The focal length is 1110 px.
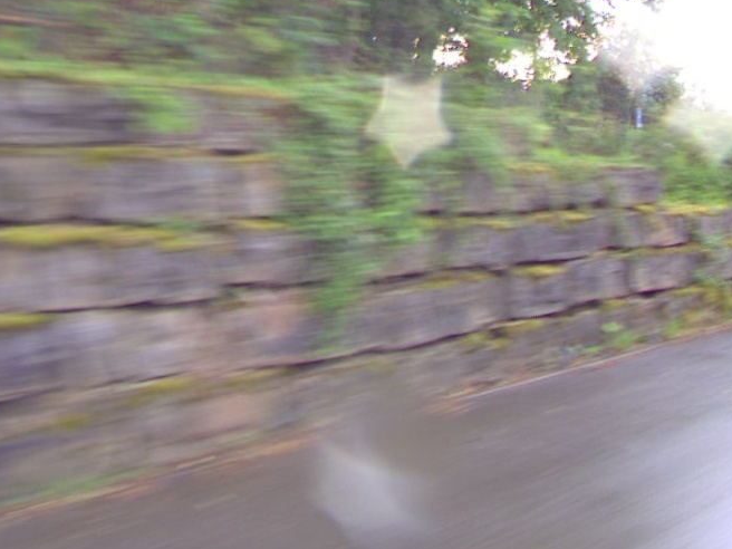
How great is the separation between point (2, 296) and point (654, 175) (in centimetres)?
854

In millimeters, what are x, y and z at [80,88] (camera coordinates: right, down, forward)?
(-1333, -838, 5080)

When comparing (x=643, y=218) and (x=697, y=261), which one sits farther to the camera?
(x=697, y=261)

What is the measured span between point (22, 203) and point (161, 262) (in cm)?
84

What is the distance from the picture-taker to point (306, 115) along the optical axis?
6.47 meters

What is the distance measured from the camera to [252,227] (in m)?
5.88

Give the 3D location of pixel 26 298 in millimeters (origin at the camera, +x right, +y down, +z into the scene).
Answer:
(-1465, 116, 4679)

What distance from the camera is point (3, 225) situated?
15.4 feet

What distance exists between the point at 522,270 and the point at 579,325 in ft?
2.88

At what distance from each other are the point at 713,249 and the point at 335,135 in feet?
18.2

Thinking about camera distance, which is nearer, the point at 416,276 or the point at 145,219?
the point at 145,219

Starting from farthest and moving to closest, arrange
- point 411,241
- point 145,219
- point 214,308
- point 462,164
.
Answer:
point 462,164, point 411,241, point 214,308, point 145,219

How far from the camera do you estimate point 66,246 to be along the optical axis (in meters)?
4.88

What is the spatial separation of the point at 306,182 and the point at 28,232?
2.08 meters

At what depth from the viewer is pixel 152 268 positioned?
5241 millimetres

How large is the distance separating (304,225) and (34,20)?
1.93m

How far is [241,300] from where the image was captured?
19.2 feet

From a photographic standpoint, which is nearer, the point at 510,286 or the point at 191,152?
the point at 191,152

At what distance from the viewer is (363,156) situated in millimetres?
6722

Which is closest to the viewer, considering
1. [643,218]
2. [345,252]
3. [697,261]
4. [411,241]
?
[345,252]

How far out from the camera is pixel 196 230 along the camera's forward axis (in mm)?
5542

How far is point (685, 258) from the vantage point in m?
10.6

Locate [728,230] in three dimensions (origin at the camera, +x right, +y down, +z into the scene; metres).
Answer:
(3.33, -0.44, 11.61)
